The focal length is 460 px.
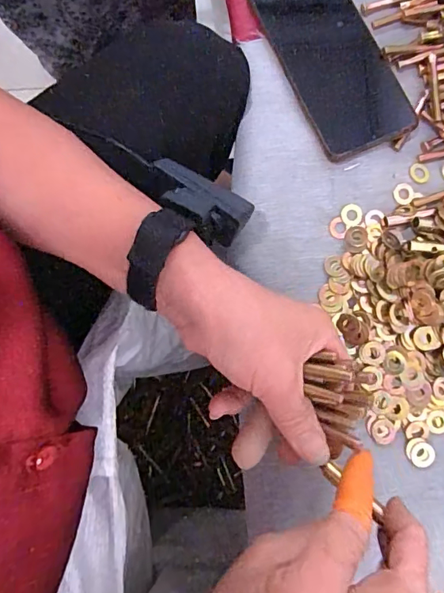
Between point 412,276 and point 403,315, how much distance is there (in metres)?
0.029

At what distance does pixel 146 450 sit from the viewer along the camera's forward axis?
0.672 meters

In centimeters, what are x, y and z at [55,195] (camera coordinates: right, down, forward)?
(-9.7, -6.3, 28.2)

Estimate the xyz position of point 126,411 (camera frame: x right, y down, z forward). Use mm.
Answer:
(-122, 145, 671)

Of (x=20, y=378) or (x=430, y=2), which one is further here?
(x=430, y=2)

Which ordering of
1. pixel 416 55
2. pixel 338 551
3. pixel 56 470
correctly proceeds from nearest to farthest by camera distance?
pixel 338 551, pixel 56 470, pixel 416 55

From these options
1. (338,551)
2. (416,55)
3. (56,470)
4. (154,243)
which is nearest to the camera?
(338,551)

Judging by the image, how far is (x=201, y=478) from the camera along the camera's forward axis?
66.9 cm

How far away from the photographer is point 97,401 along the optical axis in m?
0.339

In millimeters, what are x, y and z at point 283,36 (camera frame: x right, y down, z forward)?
(49, -210, 340)

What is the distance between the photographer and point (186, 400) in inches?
26.32

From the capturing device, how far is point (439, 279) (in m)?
0.313

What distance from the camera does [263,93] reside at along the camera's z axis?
0.347 m

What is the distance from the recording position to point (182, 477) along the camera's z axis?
67.0cm

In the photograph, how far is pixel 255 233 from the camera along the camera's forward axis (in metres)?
0.347

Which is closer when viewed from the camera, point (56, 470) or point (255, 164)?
point (56, 470)

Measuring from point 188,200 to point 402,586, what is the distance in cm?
23.1

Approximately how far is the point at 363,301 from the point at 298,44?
210 mm

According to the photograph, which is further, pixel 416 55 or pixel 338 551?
pixel 416 55

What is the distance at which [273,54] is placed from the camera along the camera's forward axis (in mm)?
345

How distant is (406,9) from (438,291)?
0.232 metres

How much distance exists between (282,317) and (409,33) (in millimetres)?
260

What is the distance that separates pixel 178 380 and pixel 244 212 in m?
0.407
